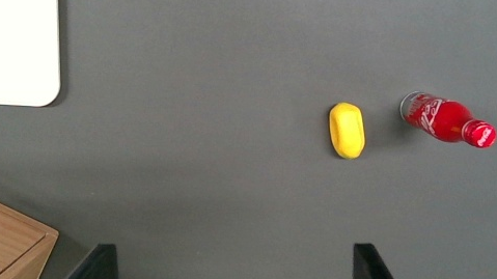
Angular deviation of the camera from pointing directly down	13°
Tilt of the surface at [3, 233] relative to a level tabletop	86°
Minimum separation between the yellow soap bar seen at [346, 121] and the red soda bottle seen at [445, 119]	0.059 m
